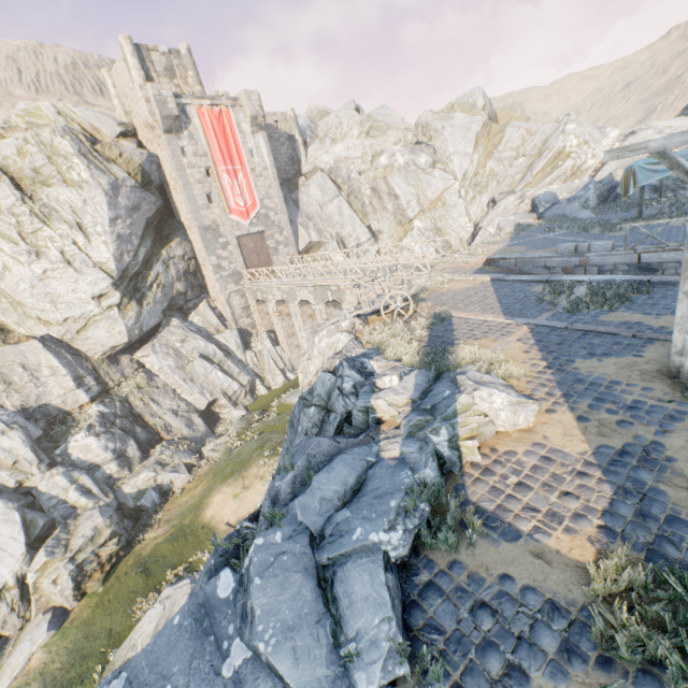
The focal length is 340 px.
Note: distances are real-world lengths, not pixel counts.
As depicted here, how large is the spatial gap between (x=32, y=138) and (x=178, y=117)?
892 cm

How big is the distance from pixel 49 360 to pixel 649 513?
27510mm

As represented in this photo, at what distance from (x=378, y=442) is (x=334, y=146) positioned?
37926 millimetres

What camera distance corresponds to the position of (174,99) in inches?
961

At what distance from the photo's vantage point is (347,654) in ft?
10.9

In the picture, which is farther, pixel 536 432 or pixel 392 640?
pixel 536 432

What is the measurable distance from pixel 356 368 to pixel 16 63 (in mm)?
105086

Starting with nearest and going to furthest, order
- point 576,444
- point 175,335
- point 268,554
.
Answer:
point 268,554
point 576,444
point 175,335

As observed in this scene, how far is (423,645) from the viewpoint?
11.4 feet

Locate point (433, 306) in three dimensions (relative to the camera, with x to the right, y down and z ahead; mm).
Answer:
(3468, -1433, 13289)

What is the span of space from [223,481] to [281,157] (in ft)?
102

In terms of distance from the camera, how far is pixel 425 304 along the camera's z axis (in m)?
13.1

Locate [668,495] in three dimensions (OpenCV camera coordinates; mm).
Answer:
(4107, 1914, 4359)

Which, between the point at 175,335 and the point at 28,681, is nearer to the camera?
the point at 28,681

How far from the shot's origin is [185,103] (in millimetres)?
25328

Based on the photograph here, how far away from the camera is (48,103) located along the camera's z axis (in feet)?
77.7

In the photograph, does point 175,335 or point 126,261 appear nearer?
point 126,261

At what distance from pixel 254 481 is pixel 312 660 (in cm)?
1494

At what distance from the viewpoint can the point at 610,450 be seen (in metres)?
5.19

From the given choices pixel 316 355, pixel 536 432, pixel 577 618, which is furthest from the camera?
pixel 316 355

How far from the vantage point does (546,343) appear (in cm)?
866

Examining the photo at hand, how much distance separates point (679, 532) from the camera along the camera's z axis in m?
3.92

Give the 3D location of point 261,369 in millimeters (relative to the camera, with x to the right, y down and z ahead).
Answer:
(-7030, 2160, 29406)
